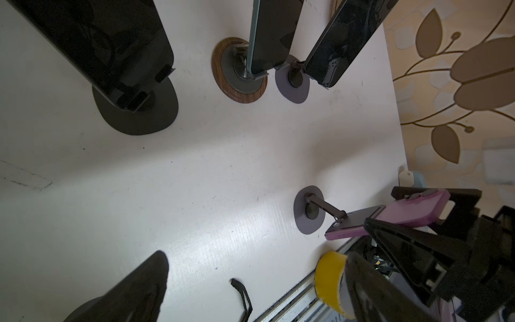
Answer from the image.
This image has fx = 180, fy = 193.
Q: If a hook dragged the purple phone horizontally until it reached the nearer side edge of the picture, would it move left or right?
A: right
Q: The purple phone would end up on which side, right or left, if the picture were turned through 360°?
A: right
